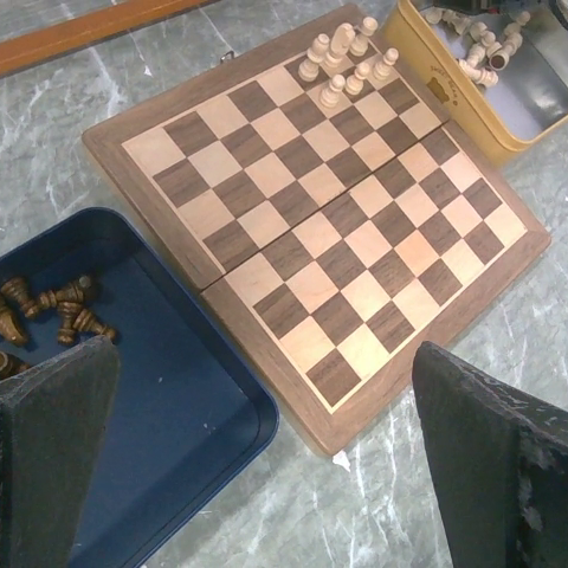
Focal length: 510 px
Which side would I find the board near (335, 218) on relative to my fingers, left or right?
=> right
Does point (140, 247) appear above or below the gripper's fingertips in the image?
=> above
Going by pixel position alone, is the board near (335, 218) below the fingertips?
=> no
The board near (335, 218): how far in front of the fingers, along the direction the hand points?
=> 0.214 m
